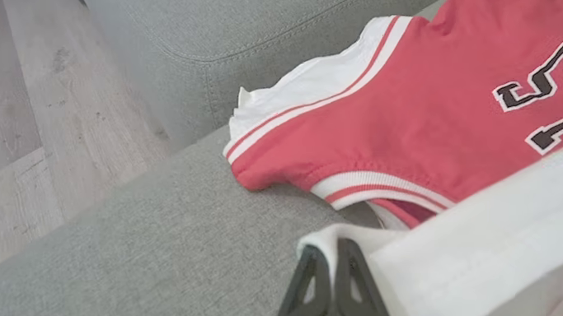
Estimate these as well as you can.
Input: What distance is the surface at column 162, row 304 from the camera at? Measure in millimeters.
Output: 183 millimeters, roughly.
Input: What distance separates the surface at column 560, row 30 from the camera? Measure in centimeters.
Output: I'd say 22.9 centimeters.
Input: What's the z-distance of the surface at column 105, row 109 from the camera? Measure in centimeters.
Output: 101.8 centimeters or so.
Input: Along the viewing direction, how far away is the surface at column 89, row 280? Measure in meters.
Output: Around 0.212 meters.
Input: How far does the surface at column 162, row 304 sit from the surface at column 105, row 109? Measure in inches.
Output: ~36.4 inches
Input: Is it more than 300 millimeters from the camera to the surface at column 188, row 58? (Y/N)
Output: Y
